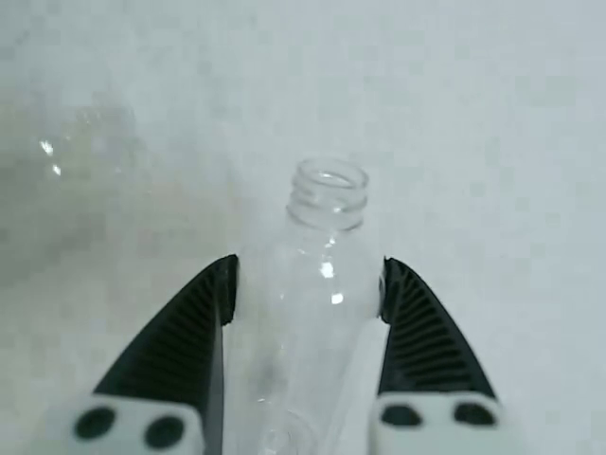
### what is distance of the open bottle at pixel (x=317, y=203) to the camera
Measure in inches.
7.0 inches

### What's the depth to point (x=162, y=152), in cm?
17.4 centimetres

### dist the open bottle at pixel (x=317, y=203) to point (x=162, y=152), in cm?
6.7 centimetres

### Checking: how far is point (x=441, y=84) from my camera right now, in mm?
180 millimetres

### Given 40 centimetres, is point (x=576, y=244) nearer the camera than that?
yes

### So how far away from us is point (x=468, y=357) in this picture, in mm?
91 millimetres

